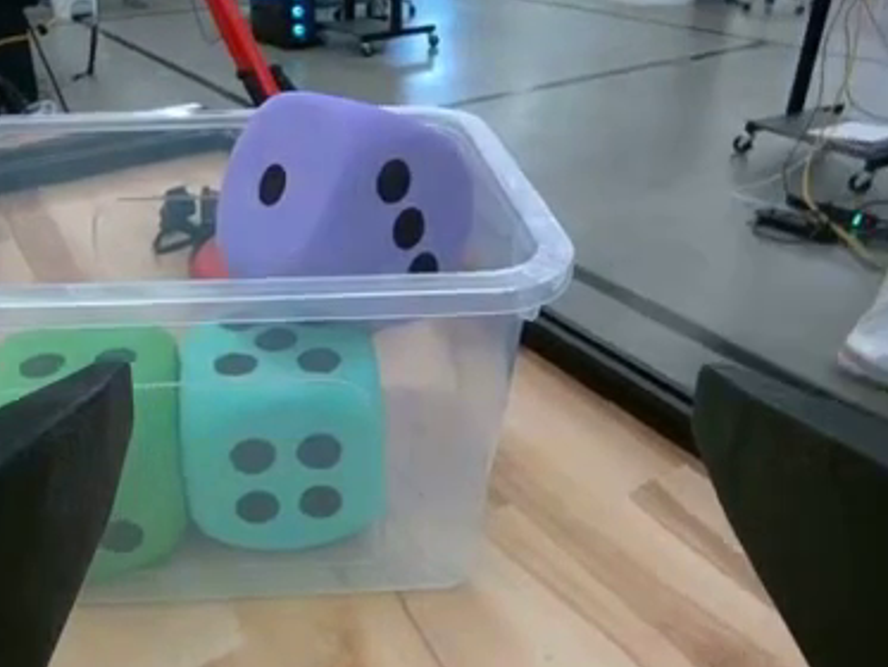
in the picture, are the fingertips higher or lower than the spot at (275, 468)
higher
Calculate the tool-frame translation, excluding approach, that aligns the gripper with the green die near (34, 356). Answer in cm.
left by 10.4 cm, down by 5.3 cm
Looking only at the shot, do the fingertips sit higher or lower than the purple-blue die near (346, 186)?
lower
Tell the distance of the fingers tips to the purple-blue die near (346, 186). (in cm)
18.2 cm
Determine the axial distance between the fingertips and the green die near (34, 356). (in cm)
11.2 cm
